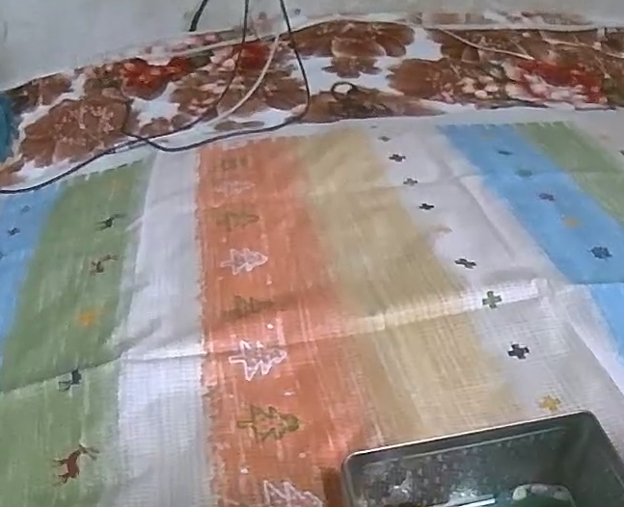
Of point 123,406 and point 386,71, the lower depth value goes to point 123,406.
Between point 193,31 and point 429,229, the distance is 71.7 centimetres.
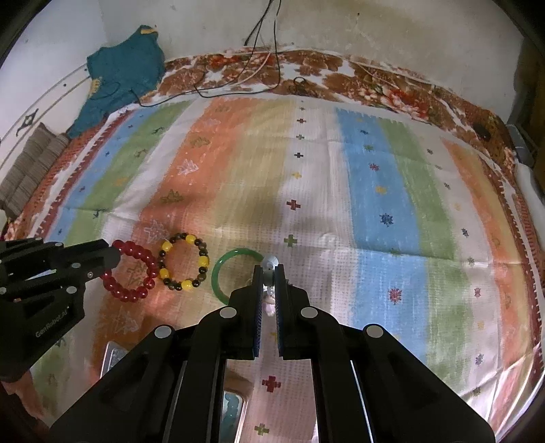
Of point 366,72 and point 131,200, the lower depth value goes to point 131,200.
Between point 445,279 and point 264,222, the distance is 28.2 centimetres.
